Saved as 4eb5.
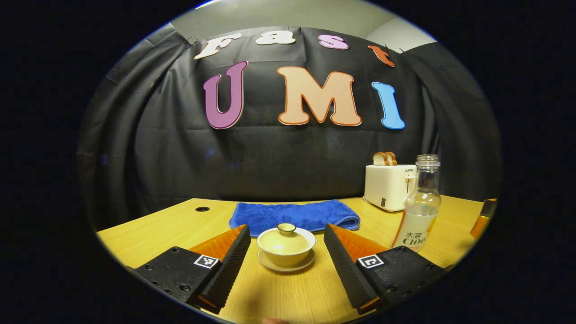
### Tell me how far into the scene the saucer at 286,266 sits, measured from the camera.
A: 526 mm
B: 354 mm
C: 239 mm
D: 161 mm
D

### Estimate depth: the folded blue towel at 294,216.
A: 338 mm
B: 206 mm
A

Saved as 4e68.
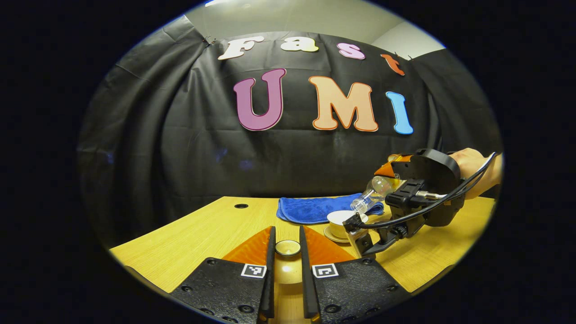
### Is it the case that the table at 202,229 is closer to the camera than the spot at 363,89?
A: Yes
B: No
A

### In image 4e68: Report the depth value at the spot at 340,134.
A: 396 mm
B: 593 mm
B

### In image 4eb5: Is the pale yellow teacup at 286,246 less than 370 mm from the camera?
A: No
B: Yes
B

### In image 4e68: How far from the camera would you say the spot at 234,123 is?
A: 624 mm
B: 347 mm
A

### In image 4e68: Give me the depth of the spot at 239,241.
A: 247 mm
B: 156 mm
A

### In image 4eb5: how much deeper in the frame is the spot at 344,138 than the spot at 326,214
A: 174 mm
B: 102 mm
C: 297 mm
A

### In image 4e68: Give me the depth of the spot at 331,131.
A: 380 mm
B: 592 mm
B

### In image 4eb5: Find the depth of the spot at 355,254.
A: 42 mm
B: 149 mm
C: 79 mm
C

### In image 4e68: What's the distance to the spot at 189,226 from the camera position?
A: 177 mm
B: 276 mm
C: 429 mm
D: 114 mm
B

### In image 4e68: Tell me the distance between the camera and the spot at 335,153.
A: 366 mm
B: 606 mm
B

